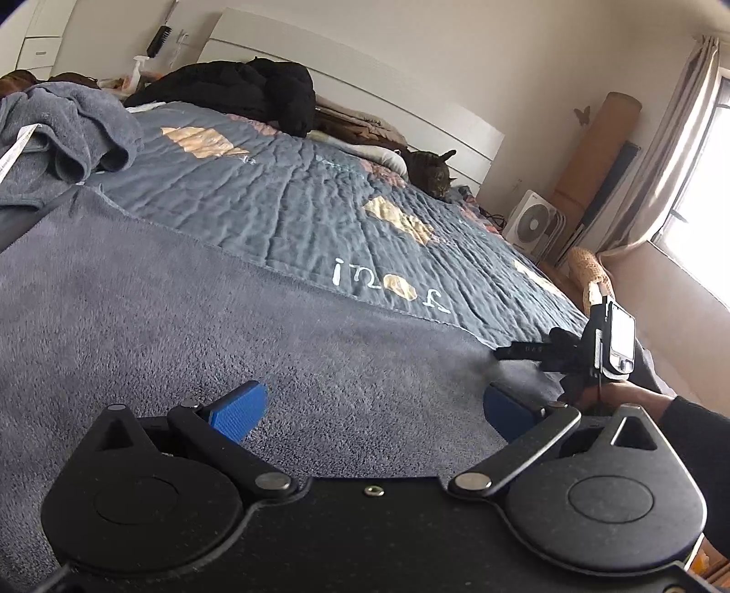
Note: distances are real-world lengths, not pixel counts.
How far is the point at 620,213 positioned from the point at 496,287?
1328mm

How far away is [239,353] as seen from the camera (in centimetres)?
22.0

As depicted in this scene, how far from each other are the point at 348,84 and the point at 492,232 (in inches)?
39.11

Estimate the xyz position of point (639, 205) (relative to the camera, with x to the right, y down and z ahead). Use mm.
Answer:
(1358, -492, 1302)

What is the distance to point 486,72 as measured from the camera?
4.991 feet

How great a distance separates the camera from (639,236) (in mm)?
1313

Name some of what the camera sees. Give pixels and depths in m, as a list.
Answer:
- bed [292, 214]: 0.538 m
- grey towel [192, 328]: 0.213 m

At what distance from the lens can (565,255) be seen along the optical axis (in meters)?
1.75

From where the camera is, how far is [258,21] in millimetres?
1158

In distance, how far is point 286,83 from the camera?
1.12 meters

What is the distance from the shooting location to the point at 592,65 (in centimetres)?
151.1

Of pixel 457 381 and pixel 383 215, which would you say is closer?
pixel 457 381

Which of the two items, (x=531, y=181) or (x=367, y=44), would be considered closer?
(x=367, y=44)

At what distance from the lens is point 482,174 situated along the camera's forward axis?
1803 millimetres

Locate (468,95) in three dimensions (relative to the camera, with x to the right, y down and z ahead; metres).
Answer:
(0.519, -1.129, 1.580)

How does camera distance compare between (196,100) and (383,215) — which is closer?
(383,215)

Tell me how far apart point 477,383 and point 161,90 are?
148.1 cm

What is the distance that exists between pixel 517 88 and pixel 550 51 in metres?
0.40
